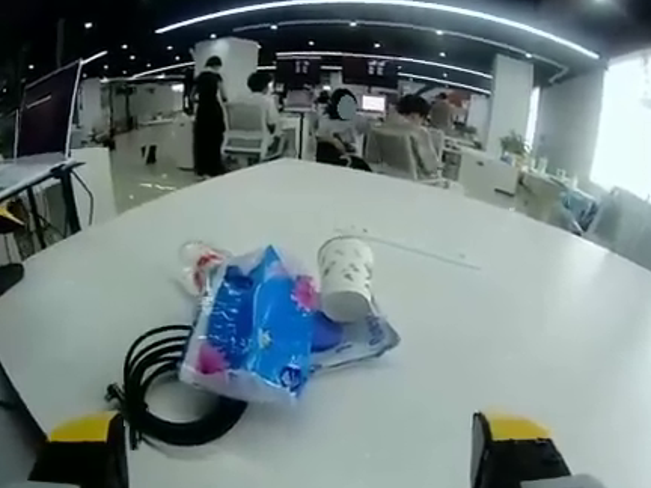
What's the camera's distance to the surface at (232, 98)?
Roughly 288.8 centimeters.

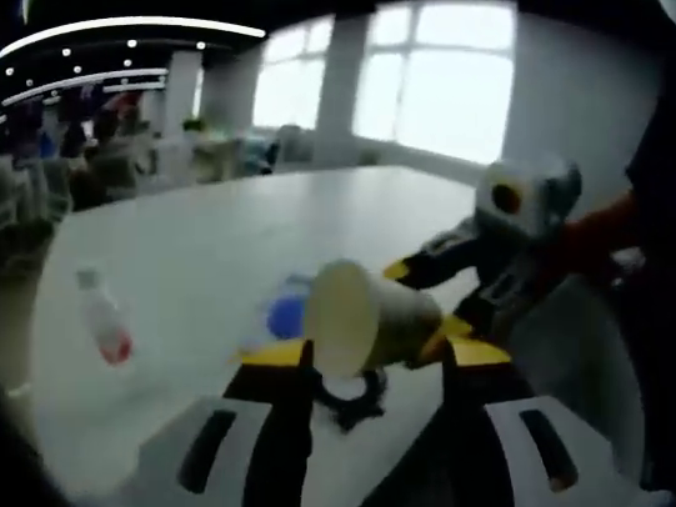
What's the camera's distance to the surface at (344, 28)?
Roughly 250.4 centimeters.

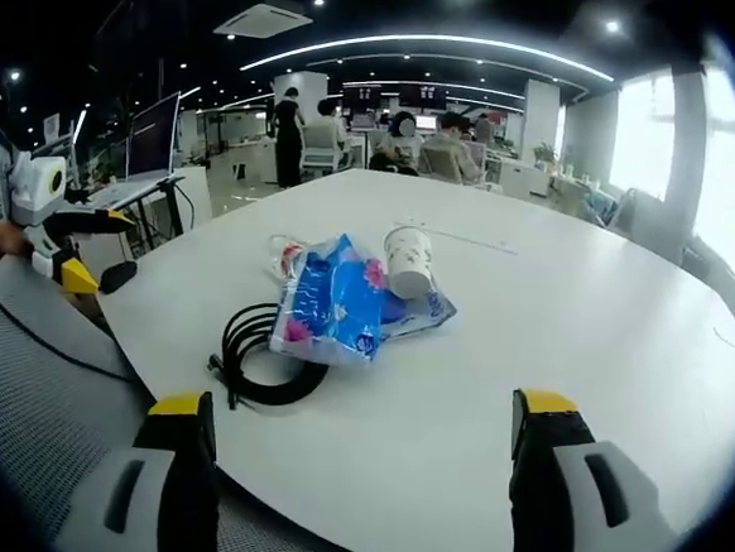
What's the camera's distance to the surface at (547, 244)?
Roughly 57.7 centimeters.

